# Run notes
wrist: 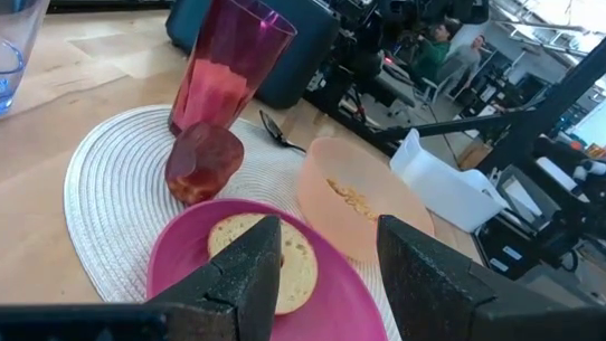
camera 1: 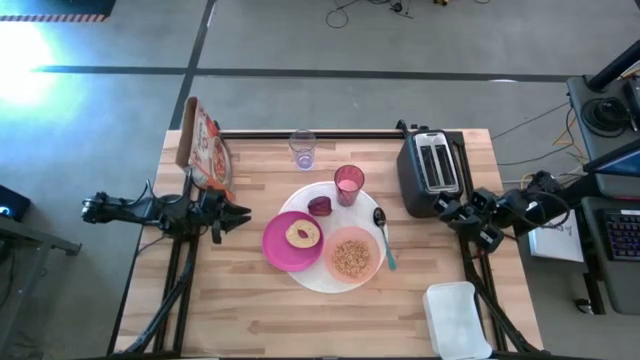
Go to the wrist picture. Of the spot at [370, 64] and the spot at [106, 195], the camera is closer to the spot at [106, 195].
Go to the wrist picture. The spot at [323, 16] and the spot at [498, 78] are 163.4 in apart.
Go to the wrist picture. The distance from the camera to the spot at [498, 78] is 158.1 in.
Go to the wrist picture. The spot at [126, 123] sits 14.3 in from the camera.
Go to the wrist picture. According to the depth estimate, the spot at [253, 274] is 2.7 in from the camera.
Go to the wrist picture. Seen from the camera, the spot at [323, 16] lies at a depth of 21.4 in.
